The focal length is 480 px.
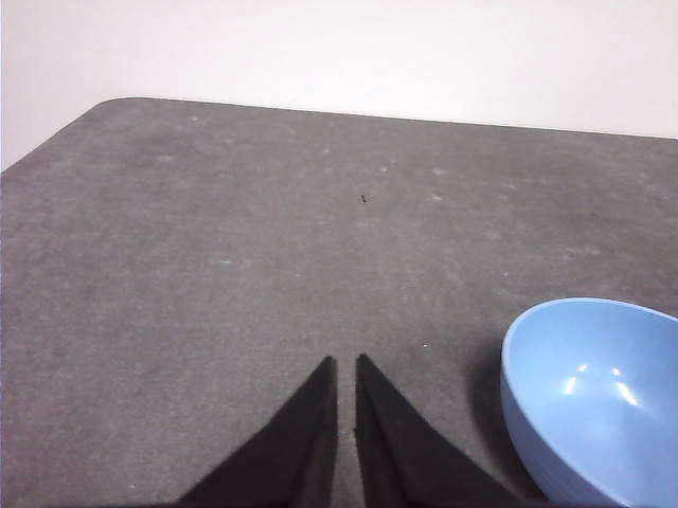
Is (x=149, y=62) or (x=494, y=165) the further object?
(x=149, y=62)

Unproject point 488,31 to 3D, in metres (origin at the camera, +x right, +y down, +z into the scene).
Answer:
(0.193, -0.305, 0.659)

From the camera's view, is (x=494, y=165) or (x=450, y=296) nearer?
(x=450, y=296)

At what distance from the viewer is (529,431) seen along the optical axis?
7.90 inches

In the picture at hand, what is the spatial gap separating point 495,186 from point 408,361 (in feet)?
1.004

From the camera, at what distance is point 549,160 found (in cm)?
62.3

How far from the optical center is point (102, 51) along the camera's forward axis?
0.647 m

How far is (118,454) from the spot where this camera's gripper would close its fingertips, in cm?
16.0

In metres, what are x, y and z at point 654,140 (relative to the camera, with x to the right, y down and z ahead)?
(0.470, -0.175, 0.739)

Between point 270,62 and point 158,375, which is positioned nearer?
point 158,375

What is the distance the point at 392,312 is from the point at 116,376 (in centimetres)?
17.3

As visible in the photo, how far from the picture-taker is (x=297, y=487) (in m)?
0.074

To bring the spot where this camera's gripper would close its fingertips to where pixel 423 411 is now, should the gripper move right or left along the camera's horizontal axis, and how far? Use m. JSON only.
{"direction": "right", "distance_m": 0.040}

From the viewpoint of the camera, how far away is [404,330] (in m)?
0.315

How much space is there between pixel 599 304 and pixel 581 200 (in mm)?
294

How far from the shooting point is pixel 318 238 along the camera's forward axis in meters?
0.403

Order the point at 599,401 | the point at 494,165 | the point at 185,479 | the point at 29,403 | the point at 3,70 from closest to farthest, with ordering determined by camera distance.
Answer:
the point at 185,479, the point at 29,403, the point at 599,401, the point at 494,165, the point at 3,70

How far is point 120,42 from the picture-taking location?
25.34 inches

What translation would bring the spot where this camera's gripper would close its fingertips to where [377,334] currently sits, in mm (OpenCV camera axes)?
(19, 22, 186)

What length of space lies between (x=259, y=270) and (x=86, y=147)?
29.9 centimetres

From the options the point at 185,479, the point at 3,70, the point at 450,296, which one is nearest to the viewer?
the point at 185,479

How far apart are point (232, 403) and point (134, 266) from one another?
15.0 cm

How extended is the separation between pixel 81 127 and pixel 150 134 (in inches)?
3.26

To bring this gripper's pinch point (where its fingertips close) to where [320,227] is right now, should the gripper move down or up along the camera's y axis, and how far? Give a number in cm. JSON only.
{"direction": "up", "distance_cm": 5.4}

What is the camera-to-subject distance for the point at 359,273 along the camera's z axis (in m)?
0.366

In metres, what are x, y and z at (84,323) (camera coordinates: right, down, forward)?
(-0.160, 0.042, 0.295)

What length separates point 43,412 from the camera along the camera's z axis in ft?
0.786
